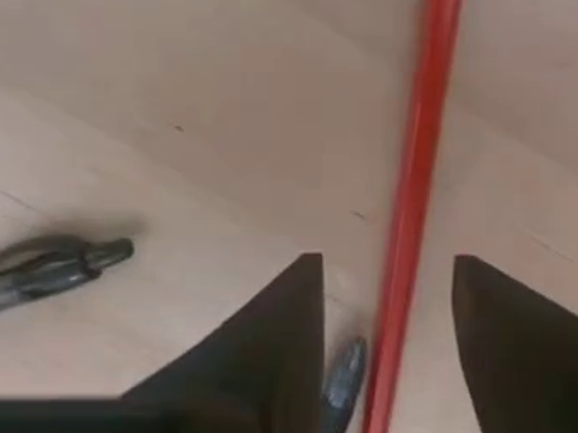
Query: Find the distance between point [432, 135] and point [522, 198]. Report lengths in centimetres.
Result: 2.8 centimetres
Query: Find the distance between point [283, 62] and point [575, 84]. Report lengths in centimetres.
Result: 6.4 centimetres
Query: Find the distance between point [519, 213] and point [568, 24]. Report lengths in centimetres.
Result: 4.4 centimetres
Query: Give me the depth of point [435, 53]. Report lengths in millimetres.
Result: 114 millimetres
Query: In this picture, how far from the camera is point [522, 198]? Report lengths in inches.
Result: 5.0 inches
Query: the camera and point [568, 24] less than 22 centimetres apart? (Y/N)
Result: Y
